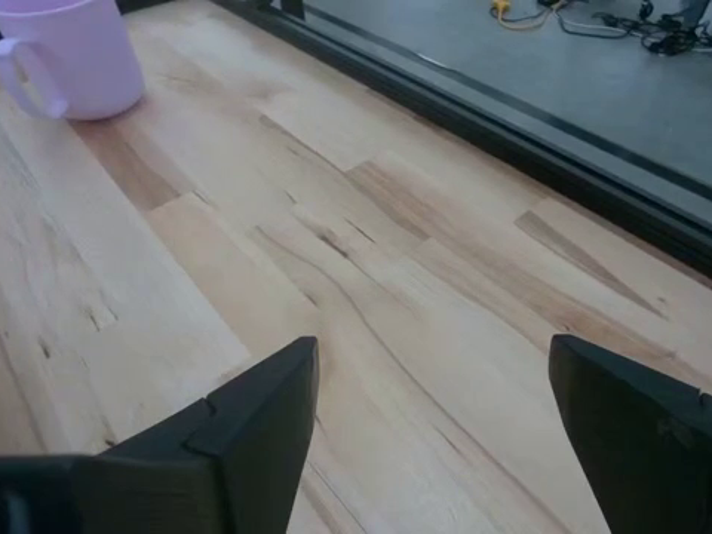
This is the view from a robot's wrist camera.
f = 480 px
Q: Which has the larger distance to the camera, the point at (166, 37) or the point at (46, 74)?
A: point at (166, 37)
Q: Which has the larger distance to the camera, the point at (675, 346) or the point at (671, 221)?
A: point at (671, 221)
Q: How far does the point at (150, 289) lie from the point of view of this shot? Give it in centimetres. Digits only.
A: 29.1
Q: How far off is the point at (508, 244) from whoever took this picture? Give it in centimetres. Digits only.
A: 29.6
Q: The point at (675, 346) to the point at (473, 285), how far? Give it in centimetres. Digits only.
A: 10.9
Q: What's the camera depth reading for the point at (473, 285)? Give it in centimetres. Digits only.
A: 27.6
Q: Not the pixel distance, the real one: how far is the point at (508, 244) from the point at (671, 221)? Give it in centimetres. Digits only.
A: 9.9
